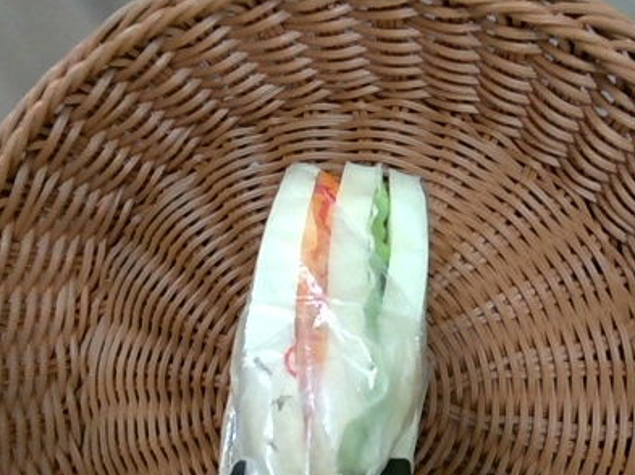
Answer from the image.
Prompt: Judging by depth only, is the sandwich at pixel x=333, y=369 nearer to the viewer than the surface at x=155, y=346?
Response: yes

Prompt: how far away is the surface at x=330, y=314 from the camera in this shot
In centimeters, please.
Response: 16.5 centimeters

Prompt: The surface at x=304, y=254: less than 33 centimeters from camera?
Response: yes

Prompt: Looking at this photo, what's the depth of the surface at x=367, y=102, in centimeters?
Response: 24.0 centimeters

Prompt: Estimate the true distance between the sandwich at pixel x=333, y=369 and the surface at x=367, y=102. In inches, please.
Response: 4.8 inches

